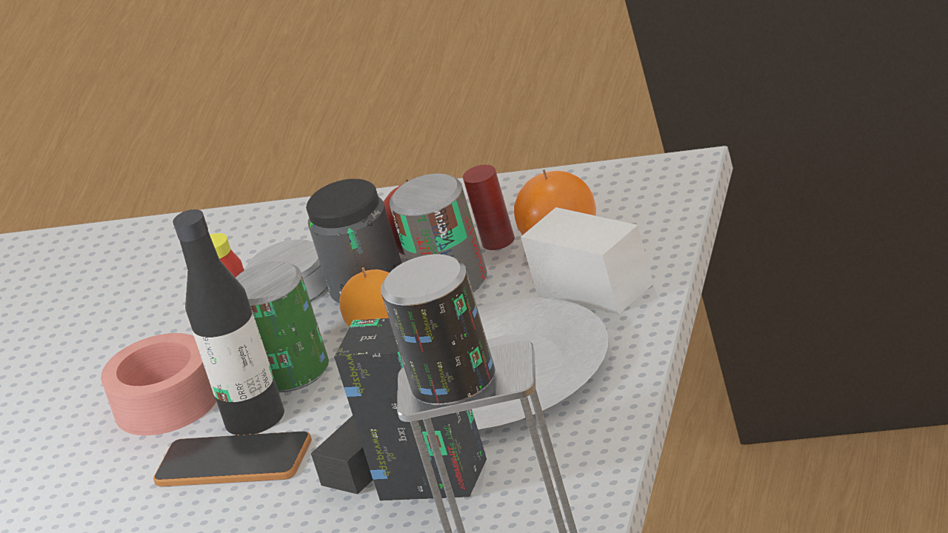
Q: Where along the depth axis is the bottle @ column 227, row 334, counting from the camera, in metres? Just the number.
A: 3.83
Q: How far off is the jar @ column 350, row 232 from whoever took this picture, in metres? Just the number.
A: 3.99
Q: Is the separation between the point at column 460, row 375 and the camera under 1 meter? Write 1 for yes and 0 for no.
A: 0
Q: Depth estimate for the can @ column 286, row 323, please. Measure in metres. Just the number.
A: 3.90
